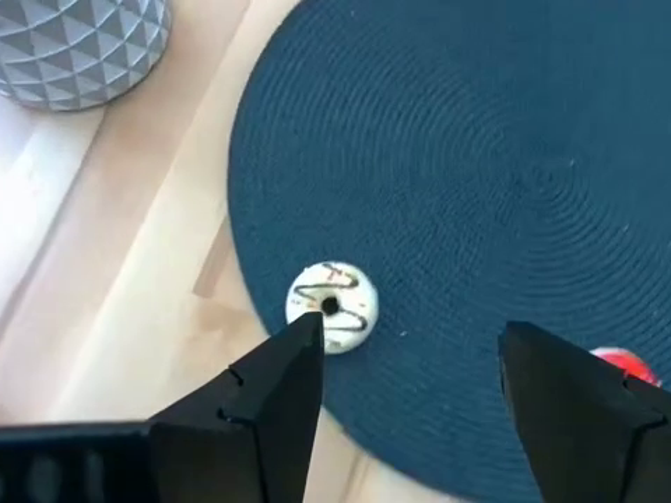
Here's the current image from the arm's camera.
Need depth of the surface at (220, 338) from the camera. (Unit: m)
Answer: 0.261 m.
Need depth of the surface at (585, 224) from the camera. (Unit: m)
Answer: 0.261 m.
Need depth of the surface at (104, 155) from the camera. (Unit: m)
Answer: 0.290 m.
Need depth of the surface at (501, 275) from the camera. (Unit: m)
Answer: 0.256 m.
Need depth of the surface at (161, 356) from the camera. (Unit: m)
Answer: 0.261 m.
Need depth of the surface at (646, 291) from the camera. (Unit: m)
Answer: 0.249 m.
